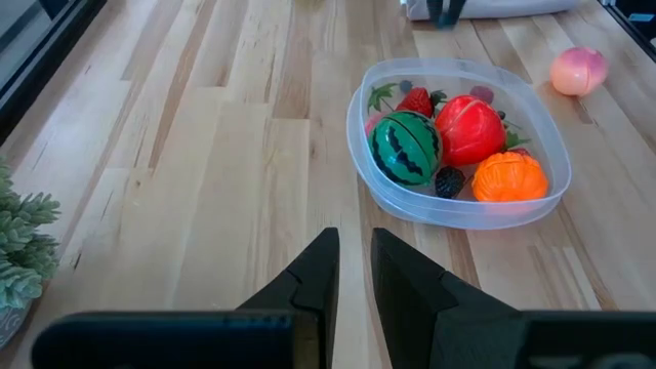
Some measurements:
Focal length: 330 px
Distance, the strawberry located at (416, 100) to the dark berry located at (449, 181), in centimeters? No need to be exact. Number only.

8

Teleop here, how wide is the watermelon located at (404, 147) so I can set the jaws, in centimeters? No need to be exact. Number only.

5

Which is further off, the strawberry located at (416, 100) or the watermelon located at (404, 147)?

strawberry

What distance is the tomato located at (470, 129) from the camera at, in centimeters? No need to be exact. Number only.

25

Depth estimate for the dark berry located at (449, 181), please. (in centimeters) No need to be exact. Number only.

27

